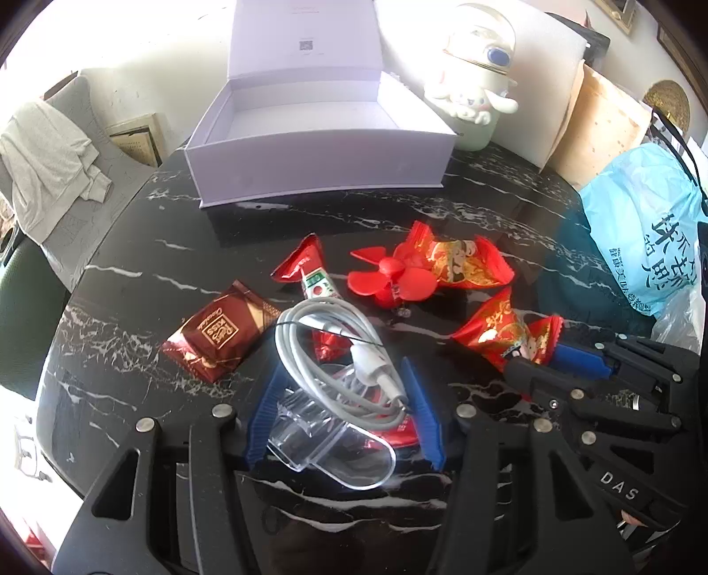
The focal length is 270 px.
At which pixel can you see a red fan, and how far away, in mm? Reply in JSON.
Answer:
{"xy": [394, 274], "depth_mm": 147}

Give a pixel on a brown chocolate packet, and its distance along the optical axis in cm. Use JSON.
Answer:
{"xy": [217, 332], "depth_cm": 14.0}

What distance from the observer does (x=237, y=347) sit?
0.14m

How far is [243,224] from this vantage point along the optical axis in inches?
7.89

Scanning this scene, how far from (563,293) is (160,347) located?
1.048ft

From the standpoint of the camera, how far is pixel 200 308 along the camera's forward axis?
0.524 feet

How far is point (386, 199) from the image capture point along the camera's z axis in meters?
0.23

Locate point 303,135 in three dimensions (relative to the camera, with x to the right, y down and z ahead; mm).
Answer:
(-30, -108, 176)

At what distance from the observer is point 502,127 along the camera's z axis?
29.3cm

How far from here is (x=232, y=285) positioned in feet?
0.55

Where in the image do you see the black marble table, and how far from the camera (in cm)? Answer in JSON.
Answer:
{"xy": [486, 212], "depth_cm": 22.8}

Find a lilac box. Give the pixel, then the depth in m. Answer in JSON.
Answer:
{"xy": [318, 162], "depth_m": 0.200}

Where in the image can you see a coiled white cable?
(328, 350)

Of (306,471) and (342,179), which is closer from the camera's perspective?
(306,471)

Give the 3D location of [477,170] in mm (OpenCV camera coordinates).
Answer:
(155, -133, 270)

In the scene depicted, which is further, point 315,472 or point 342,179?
point 342,179

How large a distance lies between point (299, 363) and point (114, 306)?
0.17 m

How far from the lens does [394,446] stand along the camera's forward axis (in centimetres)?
12.4

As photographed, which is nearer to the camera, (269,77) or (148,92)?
(269,77)

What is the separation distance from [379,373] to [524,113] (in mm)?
394

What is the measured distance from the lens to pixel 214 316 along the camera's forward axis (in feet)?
0.47

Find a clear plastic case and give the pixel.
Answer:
(336, 446)

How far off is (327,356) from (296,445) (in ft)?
0.17
